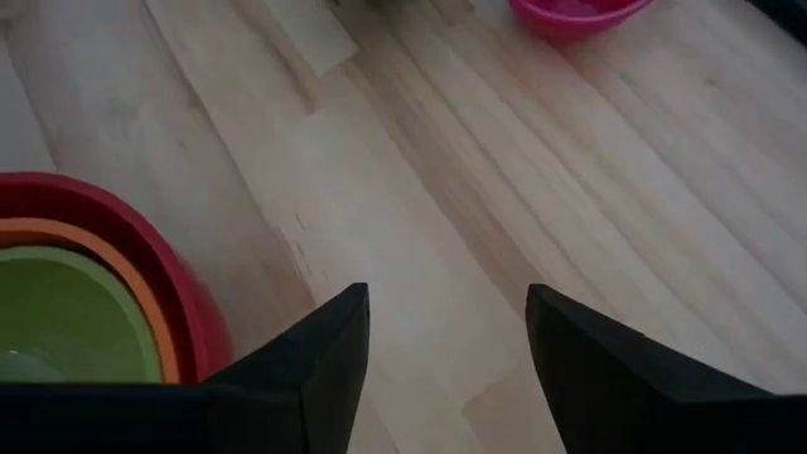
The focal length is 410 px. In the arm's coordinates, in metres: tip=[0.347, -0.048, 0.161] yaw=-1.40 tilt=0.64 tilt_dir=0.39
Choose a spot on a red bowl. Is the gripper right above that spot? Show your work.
Red bowl: pixel (48, 196)
Going straight down, the gripper lands at: (463, 324)
Error right in the image ≈ -0.212 m
Error up in the image ≈ 0.062 m
Image right, in the arm's axes = (cos(yaw), sin(yaw)) = (cos(-1.40), sin(-1.40)) = (0.170, -0.985)
Image up, in the arm's axes = (-sin(yaw), cos(yaw)) = (0.985, 0.170)
Move = error right × image right + error up × image up = -0.212 × (0.170, -0.985) + 0.062 × (0.985, 0.170) = (0.025, 0.219) m
Goal = tip + move = (0.347, -0.048) + (0.025, 0.219) = (0.372, 0.171) m
Distance to move = √(0.025² + 0.219²) = 0.220 m
Lined up (within 0.02 m)? 0.220 ≥ 0.02, so no
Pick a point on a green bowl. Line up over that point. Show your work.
Green bowl: pixel (77, 338)
Going straight down, the gripper lands at: (463, 324)
Error right in the image ≈ -0.236 m
Error up in the image ≈ -0.011 m
Image right, in the arm's axes = (cos(yaw), sin(yaw)) = (cos(-1.40), sin(-1.40)) = (0.170, -0.985)
Image up, in the arm's axes = (-sin(yaw), cos(yaw)) = (0.985, 0.170)
Move = error right × image right + error up × image up = -0.236 × (0.170, -0.985) + (-0.011) × (0.985, 0.170) = (-0.051, 0.231) m
Goal = tip + move = (0.347, -0.048) + (-0.051, 0.231) = (0.296, 0.183) m
Distance to move = √((-0.051)² + 0.231²) = 0.237 m
Lined up to begin with (within 0.02 m)? 0.237 ≥ 0.02, so no
